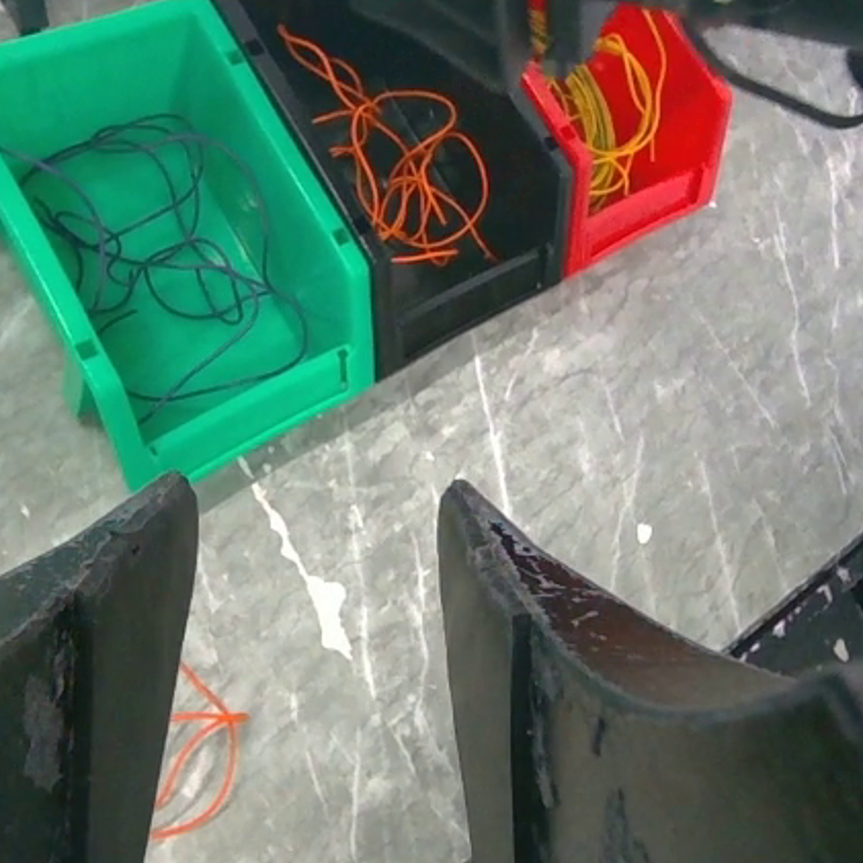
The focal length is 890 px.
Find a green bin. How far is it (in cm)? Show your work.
Pixel: (37, 91)
Edge pixels: (54, 31), (274, 437)
Size in the image = √((274 − 54)² + (437 − 31)²) = 462 px
Real size ≈ 18.3 cm
Distance = focal length × real size / size in the image = 890 × 18.3 / 462 = 35.3 cm
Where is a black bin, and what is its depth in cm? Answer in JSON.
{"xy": [435, 302], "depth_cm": 40.5}
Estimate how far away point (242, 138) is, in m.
0.379
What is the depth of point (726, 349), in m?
0.516
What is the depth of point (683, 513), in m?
0.474
